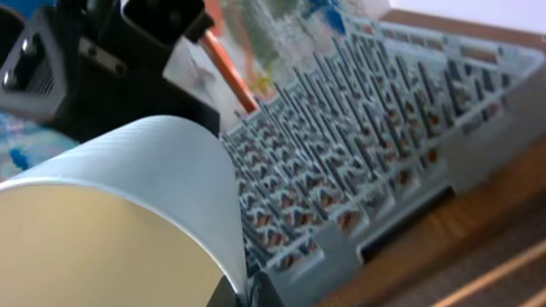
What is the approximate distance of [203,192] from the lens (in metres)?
0.10

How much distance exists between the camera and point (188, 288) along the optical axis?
0.423 feet

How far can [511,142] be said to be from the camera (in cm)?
49.4

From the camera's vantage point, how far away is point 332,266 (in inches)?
18.62

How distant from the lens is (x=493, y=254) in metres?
0.42

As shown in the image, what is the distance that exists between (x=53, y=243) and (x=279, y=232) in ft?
1.60

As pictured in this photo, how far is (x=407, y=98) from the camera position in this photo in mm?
658

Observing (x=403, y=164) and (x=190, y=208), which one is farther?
(x=403, y=164)

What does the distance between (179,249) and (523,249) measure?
1.357ft

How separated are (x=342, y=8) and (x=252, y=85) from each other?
28.7 centimetres

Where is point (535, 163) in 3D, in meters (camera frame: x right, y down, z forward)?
(0.325, 0.013, 0.484)

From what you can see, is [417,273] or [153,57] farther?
[417,273]

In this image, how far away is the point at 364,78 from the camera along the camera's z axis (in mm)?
751

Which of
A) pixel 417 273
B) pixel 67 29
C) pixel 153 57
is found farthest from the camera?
pixel 417 273

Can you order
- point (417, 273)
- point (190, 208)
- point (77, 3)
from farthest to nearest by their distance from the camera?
point (417, 273) → point (77, 3) → point (190, 208)

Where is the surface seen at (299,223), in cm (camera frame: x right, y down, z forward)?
(4.1, 11.2, 58.0)

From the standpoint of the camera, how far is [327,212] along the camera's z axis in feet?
1.86

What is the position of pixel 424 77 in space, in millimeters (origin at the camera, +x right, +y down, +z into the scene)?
(263, -132, 671)

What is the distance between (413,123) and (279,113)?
309 millimetres

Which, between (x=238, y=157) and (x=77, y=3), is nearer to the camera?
(x=77, y=3)

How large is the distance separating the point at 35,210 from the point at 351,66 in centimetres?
75.1

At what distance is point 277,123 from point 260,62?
0.20 meters

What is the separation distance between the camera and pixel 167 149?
11.0 centimetres
